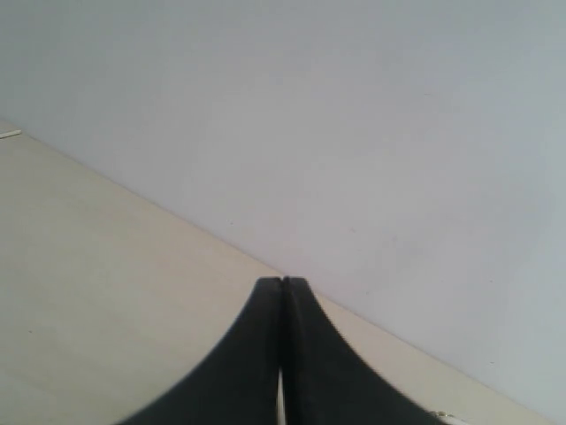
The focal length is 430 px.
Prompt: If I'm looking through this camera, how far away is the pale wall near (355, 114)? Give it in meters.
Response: Around 0.58 meters.

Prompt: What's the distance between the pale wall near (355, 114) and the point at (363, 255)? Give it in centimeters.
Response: About 21 centimeters, straight-line.

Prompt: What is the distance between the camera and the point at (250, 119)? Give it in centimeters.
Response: Maybe 60 centimeters.

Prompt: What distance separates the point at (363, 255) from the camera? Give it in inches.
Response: I'd say 26 inches.

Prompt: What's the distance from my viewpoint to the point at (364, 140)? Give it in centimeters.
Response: Estimated at 59 centimeters.

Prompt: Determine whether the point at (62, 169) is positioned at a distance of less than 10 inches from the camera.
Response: no

